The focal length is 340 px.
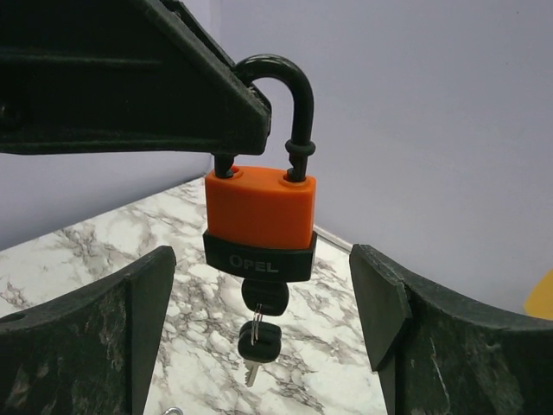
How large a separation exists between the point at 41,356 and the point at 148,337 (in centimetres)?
5.5

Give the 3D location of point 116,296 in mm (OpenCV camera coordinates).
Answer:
(-45, 24, 93)

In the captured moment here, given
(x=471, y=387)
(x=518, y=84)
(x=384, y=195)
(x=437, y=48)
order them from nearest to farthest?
(x=471, y=387) < (x=518, y=84) < (x=437, y=48) < (x=384, y=195)

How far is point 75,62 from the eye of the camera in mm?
88

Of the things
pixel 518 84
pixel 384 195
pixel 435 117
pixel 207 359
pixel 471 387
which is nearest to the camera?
pixel 471 387

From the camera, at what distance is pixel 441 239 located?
0.628m

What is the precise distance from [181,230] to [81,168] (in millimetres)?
222

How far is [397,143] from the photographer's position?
61.6 centimetres

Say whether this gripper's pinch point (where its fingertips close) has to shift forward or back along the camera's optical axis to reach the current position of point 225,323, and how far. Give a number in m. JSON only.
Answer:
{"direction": "forward", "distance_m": 0.358}

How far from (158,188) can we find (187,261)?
28.6 cm

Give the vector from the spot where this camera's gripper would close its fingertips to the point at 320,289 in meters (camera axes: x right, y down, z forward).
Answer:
(0.082, 0.125, 0.458)

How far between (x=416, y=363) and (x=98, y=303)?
0.081m

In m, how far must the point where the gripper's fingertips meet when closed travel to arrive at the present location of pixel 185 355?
0.370

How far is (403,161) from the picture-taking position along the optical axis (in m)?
0.621

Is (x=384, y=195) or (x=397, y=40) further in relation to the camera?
(x=384, y=195)

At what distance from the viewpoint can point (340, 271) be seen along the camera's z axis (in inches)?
26.05

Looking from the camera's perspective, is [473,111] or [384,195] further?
[384,195]

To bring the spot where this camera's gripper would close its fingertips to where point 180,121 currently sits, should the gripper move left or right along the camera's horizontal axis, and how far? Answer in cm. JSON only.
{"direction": "left", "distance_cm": 2.2}

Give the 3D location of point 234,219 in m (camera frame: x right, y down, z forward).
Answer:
(-0.016, 0.004, 0.126)

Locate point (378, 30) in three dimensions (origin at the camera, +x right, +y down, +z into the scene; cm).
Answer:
(17.0, -30.1, 56.9)

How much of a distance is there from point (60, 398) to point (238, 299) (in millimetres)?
498

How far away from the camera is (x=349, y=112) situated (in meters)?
0.649

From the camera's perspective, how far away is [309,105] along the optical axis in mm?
107

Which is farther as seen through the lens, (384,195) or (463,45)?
(384,195)

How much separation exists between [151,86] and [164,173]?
0.765 m

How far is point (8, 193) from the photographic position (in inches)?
21.94

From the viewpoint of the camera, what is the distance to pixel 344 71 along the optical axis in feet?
2.059
